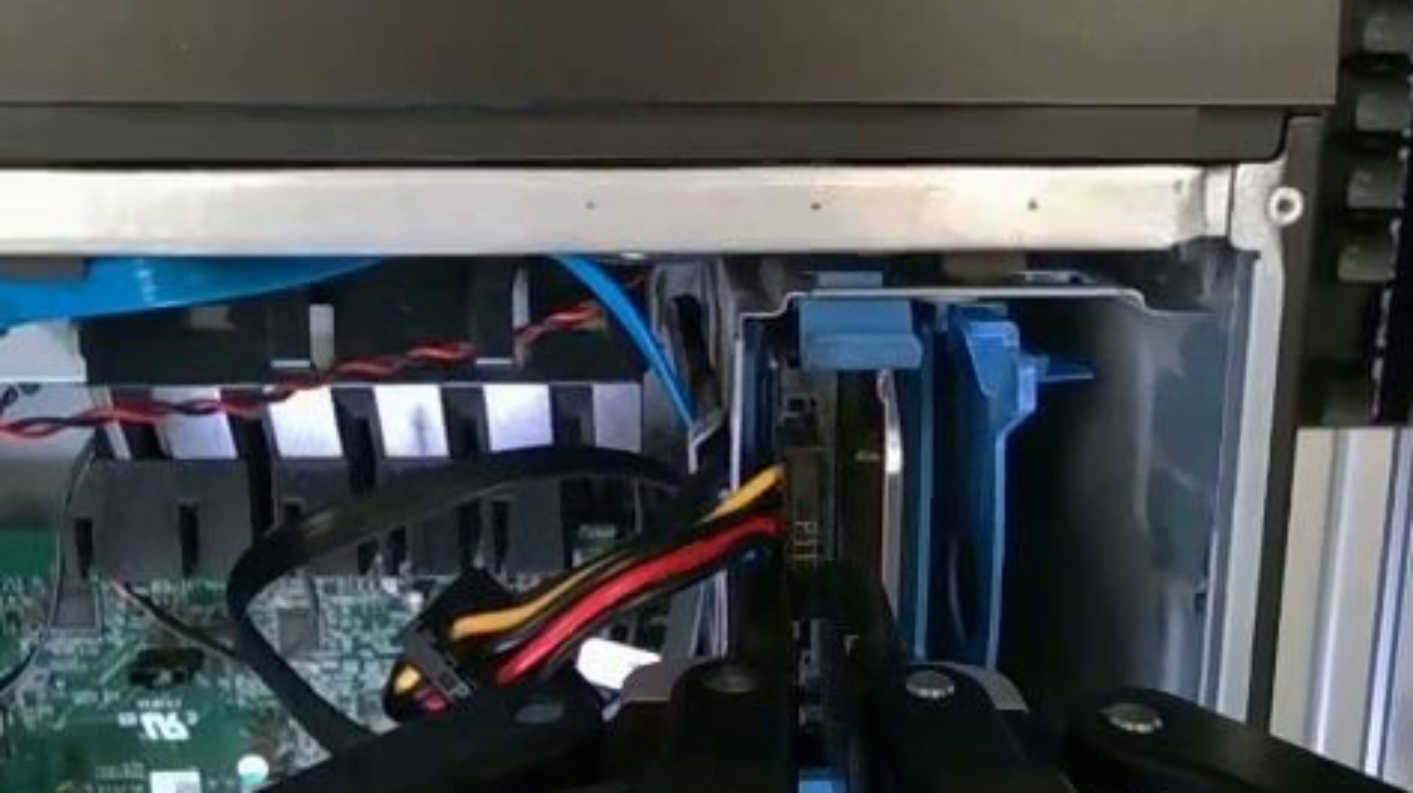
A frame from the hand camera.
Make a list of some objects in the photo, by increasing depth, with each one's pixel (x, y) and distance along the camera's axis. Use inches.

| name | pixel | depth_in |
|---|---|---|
| blue plastic drive bracket | [997, 383] | 7.4 |
| blue cable | [600, 284] | 8.0 |

